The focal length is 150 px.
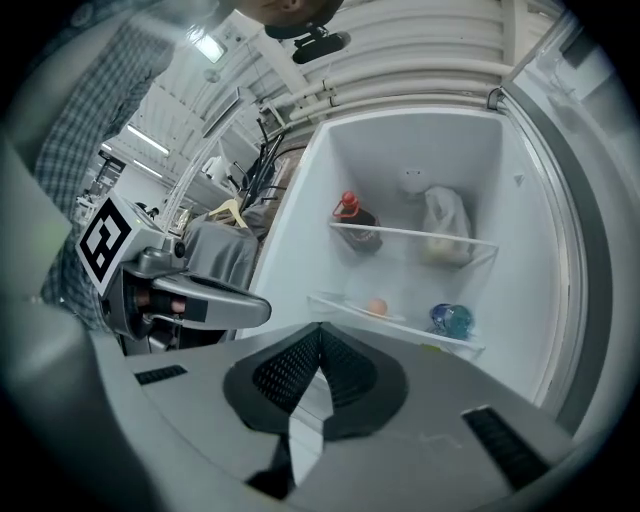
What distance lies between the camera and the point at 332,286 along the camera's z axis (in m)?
0.499

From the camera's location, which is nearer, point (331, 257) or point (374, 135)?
point (374, 135)

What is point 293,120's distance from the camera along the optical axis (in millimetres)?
1246

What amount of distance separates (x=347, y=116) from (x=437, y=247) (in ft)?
1.383

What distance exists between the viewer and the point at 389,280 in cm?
54.5

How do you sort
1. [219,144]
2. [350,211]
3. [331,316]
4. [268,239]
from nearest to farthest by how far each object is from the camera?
[268,239]
[350,211]
[331,316]
[219,144]

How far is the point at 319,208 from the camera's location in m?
0.365

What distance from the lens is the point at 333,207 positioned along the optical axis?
0.417m

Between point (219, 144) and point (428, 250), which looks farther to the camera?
point (219, 144)

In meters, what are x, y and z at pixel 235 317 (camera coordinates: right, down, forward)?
(-0.071, 0.053, 0.109)

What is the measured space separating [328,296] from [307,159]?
39.9 cm

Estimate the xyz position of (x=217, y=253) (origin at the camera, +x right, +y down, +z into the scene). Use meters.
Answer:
(-0.396, 0.003, 0.508)

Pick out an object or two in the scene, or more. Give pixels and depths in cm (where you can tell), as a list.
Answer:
- red-capped dark bottle (353, 218)
- white bag (447, 213): 34.4 cm

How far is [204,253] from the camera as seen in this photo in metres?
0.524

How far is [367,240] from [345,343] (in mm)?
421

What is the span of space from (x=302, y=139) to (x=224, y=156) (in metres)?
0.975

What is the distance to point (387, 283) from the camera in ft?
1.789

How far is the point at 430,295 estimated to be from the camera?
0.457m
